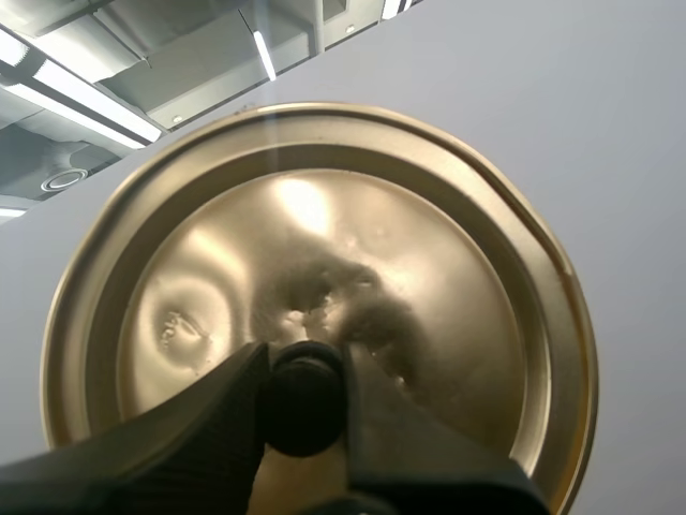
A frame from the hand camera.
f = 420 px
From where the picture was taken, the spot at x=545, y=28 is about 34 centimeters away.
Seen from the camera, the spot at x=580, y=49 lies at a depth of 34 centimeters.
The spot at x=613, y=113 sits 33 centimeters from the camera.
The range from the camera to the spot at x=133, y=31 is 204 centimeters.
